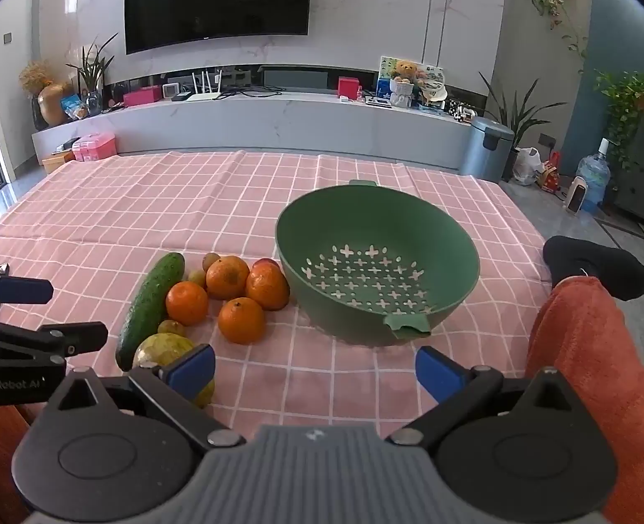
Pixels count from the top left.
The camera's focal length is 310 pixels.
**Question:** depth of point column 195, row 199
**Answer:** 0.474m

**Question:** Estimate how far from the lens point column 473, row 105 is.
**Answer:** 1.695m

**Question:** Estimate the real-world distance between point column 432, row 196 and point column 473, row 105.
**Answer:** 1.682m

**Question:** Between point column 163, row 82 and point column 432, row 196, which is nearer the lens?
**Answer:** point column 432, row 196

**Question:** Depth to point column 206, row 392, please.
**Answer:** 0.222m

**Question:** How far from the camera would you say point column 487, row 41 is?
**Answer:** 1.380m

